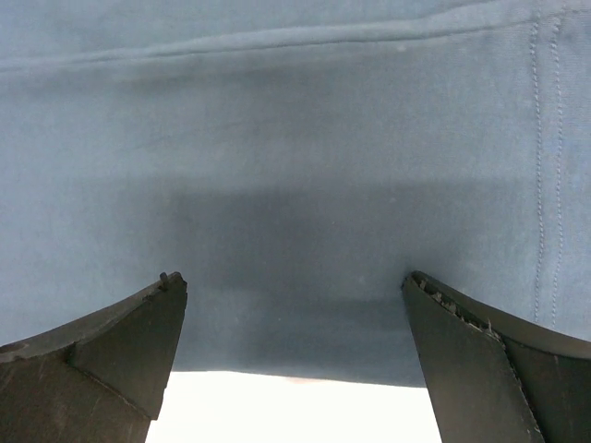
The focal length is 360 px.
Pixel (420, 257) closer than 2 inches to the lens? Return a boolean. False
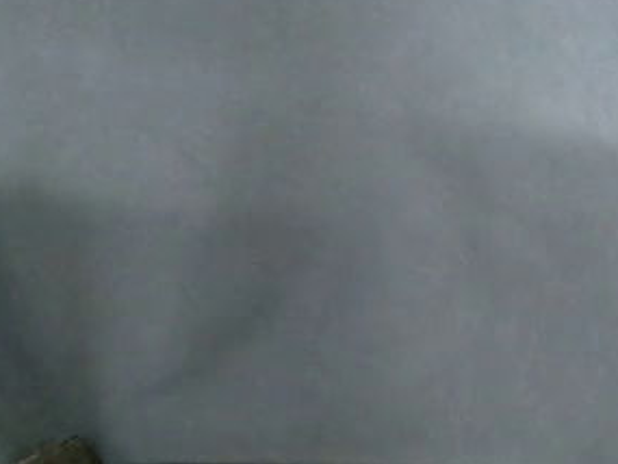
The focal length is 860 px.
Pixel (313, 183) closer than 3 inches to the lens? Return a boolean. False
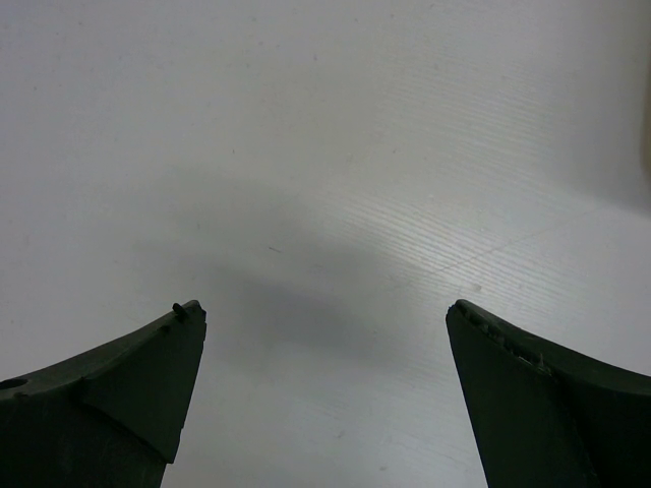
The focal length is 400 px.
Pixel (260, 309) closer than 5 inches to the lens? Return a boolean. False
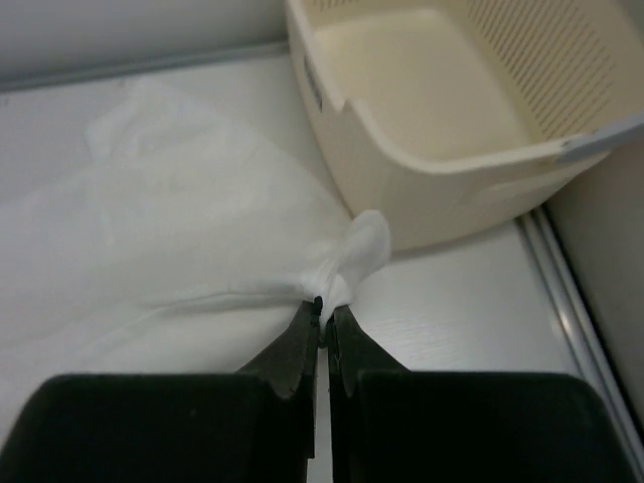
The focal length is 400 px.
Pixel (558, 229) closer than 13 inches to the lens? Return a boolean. False
